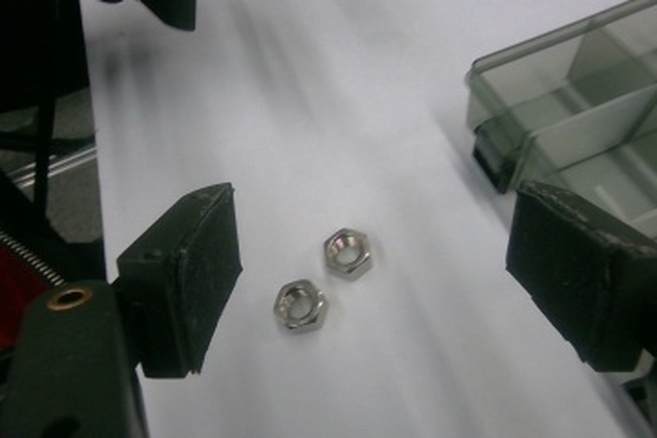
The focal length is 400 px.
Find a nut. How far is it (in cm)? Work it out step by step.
Position in the image: (300, 292)
Edge pixels: (274, 305), (325, 305)
Span in the image = 325 − 274 = 51 px
Actual span ≈ 2.3 cm
Depth = focal length × actual span ÷ span in the image = 400 × 2.3 ÷ 51 = 18.0 cm
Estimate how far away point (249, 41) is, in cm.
28.3
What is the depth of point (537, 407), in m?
0.152
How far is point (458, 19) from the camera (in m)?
0.263
